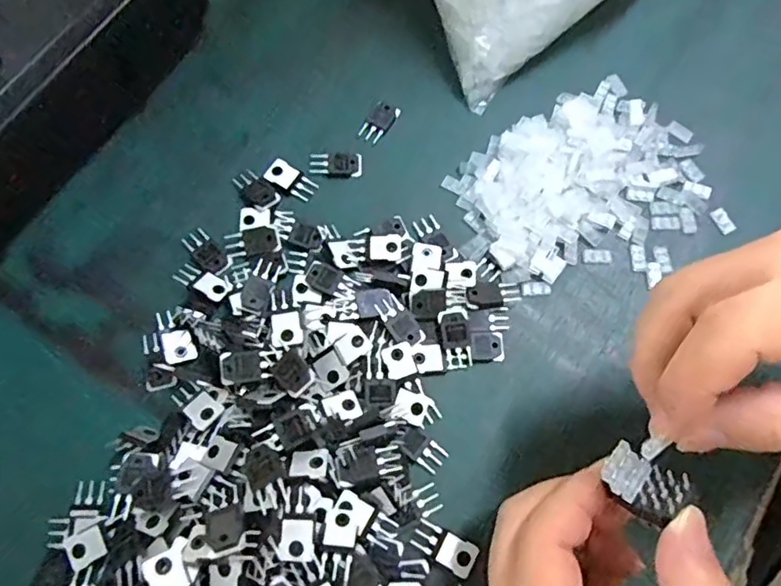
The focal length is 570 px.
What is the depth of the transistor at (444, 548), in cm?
27.2
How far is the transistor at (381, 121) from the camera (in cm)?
35.7
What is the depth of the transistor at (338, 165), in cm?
34.7
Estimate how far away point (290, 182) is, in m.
0.339
